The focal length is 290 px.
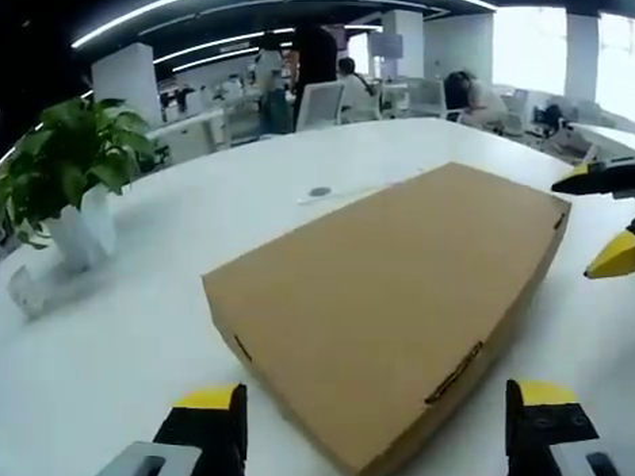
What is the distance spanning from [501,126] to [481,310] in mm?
3773

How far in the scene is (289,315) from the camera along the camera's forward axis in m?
0.141

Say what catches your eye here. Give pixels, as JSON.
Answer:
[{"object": "round white table", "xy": [87, 367]}]

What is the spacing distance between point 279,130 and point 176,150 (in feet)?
3.843

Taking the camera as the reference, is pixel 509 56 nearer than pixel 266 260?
No

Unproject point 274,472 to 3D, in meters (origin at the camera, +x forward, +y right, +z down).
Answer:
(0.141, -0.037, 0.152)

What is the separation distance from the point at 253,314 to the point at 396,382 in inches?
3.17

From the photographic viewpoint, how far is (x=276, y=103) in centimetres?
260.7

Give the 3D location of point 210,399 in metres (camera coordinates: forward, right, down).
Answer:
(0.088, -0.042, 0.057)

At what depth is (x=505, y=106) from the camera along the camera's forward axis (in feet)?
8.878

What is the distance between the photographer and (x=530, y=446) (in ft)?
0.170

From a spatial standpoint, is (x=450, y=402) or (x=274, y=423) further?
(x=274, y=423)

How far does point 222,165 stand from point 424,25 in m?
6.770

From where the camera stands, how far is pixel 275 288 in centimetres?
16.0

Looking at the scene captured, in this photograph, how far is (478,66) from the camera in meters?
4.121

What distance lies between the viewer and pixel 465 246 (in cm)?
16.5

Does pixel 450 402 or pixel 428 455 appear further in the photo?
pixel 428 455

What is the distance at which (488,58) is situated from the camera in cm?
387.0
